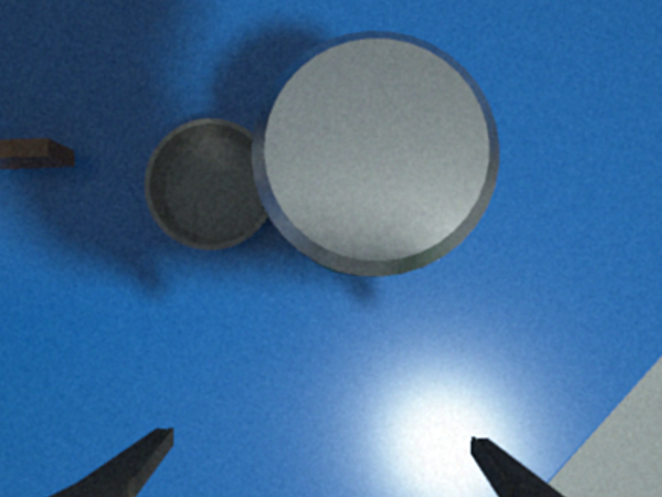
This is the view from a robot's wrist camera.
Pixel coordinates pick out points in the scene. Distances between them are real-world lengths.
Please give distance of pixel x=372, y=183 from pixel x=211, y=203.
137 mm.
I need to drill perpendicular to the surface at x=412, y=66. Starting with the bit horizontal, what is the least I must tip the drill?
90°.
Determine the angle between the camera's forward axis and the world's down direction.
3°.
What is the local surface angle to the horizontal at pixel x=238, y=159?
0°.
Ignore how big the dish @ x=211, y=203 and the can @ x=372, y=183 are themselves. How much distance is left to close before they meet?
5 mm.
